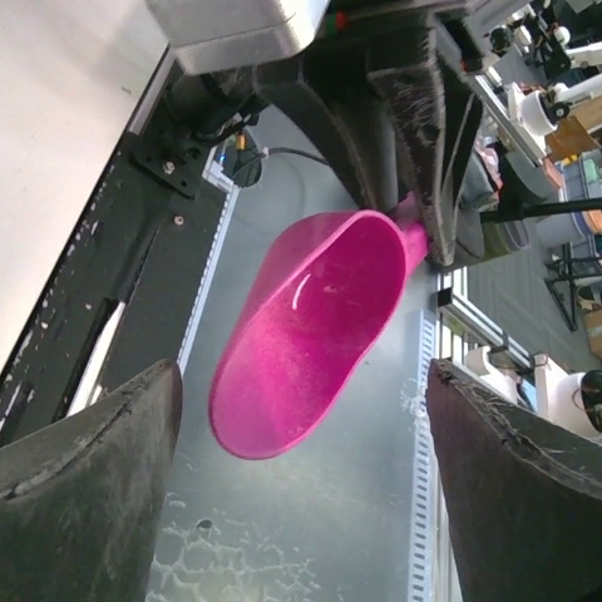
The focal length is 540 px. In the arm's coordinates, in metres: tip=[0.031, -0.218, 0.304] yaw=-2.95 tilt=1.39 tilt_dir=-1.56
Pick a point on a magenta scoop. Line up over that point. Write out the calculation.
Magenta scoop: at (340, 262)
Going straight down, the gripper lands at: (240, 387)
Gap right in the picture ≈ 0.039 m
Gap up in the picture ≈ 0.057 m
Picture right, in the arm's axes = (cos(yaw), sin(yaw)) = (cos(-2.95), sin(-2.95)) = (-0.982, -0.190)
Picture up, in the arm's axes = (-sin(yaw), cos(yaw)) = (0.190, -0.982)
Move = gap right × picture right + gap up × picture up = 0.039 × (-0.982, -0.190) + 0.057 × (0.190, -0.982) = (-0.027, -0.063) m
Goal = tip + move = (0.031, -0.218) + (-0.027, -0.063) = (0.004, -0.281) m
Distance to move = √((-0.027)² + (-0.063)²) = 0.069 m
Lined up before the move (within 0.02 m)? 0.069 ≥ 0.02, so no
